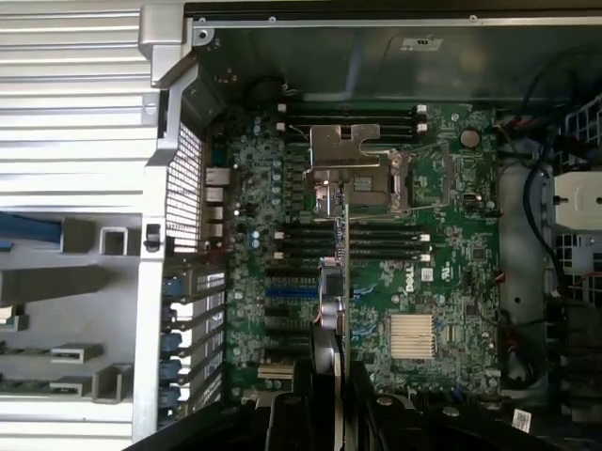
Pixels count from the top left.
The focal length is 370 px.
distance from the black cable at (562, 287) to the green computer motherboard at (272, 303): 291 millimetres
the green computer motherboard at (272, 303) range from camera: 392 millimetres
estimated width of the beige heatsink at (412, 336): 44 millimetres
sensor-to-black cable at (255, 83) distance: 363 millimetres
